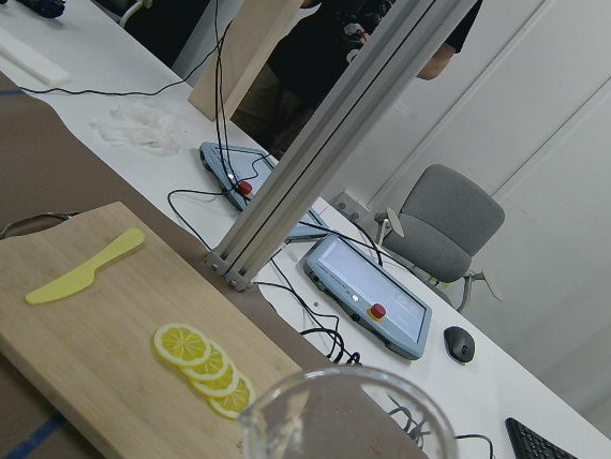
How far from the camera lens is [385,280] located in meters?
1.124

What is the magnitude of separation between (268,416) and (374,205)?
2.438 meters

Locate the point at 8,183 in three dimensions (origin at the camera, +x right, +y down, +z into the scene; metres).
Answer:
(-0.338, -0.052, 0.558)

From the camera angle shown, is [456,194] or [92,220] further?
[456,194]

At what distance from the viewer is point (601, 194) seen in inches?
87.86

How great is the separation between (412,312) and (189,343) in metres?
0.680

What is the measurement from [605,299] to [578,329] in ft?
0.651

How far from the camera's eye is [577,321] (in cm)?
244.4

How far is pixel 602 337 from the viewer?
2.456 meters

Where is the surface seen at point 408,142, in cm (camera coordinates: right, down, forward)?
(50.6, -42.8, 243.1)

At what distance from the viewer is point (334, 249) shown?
43.02 inches

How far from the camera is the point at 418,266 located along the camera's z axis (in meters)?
2.110

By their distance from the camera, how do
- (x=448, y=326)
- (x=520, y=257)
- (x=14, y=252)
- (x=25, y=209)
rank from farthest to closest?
(x=520, y=257), (x=448, y=326), (x=25, y=209), (x=14, y=252)

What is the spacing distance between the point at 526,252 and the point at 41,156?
229.5 centimetres

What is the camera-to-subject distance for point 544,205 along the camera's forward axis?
91.61 inches

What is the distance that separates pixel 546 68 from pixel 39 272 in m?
2.235

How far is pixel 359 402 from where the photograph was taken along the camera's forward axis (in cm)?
22.7

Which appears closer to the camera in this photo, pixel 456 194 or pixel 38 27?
pixel 38 27

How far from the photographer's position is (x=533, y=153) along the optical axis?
2.269 metres

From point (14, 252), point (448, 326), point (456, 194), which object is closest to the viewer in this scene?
point (14, 252)

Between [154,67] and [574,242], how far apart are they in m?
2.010

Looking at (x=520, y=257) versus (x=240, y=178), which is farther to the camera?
(x=520, y=257)

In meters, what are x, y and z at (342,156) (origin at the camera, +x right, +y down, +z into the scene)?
(0.041, -0.082, 0.552)
